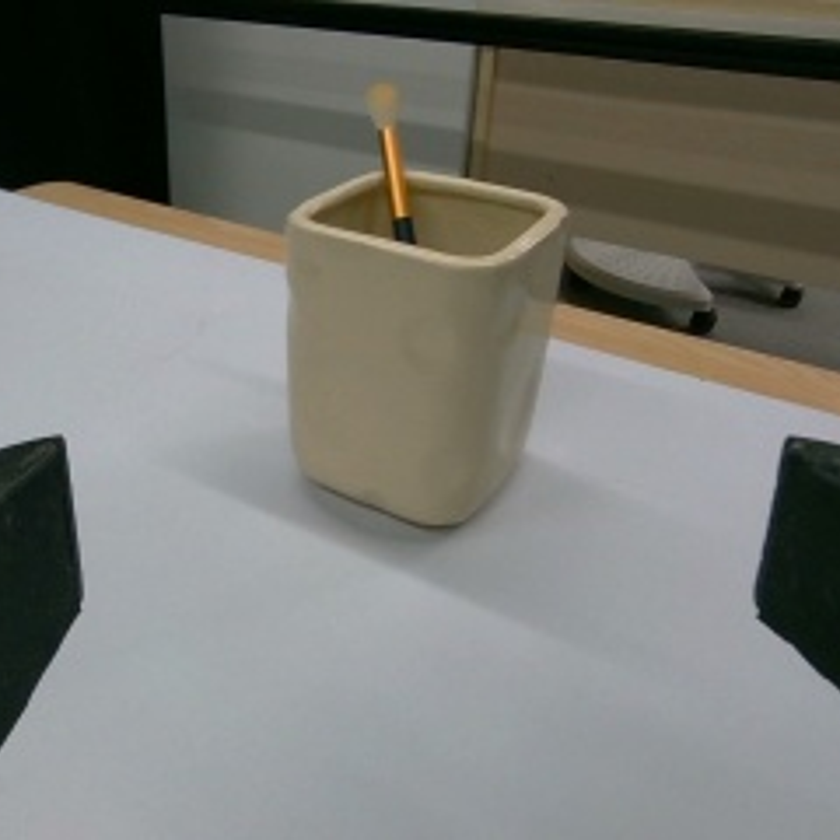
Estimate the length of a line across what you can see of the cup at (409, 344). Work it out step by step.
True span ≈ 12.9 cm
Opposite edges: (386, 512), (434, 176)
Apparent span = sqrt((434 - 386)^2 + (512 - 176)^2) = 339 px
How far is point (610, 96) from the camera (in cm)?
128.9
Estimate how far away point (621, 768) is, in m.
0.203
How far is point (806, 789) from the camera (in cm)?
19.8
